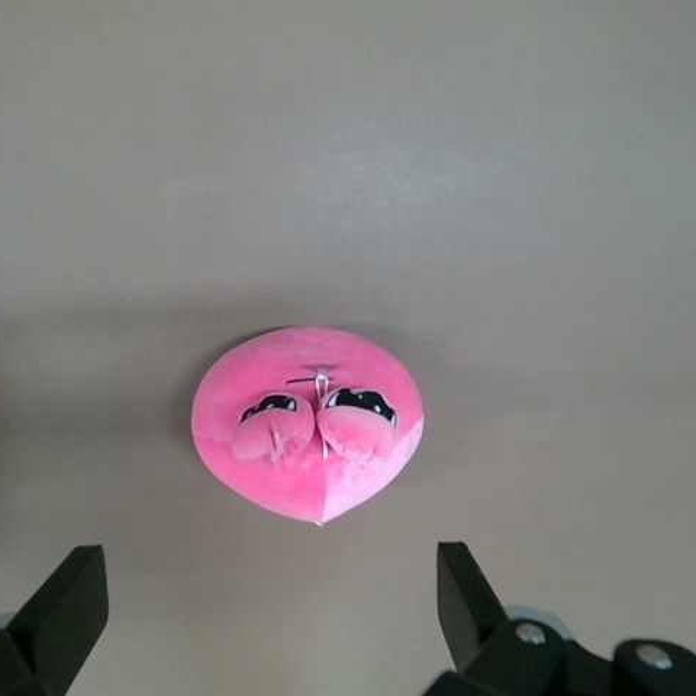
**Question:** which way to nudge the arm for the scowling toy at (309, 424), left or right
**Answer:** Right

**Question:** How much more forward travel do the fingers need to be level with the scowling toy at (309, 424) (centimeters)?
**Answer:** About 20.0 cm

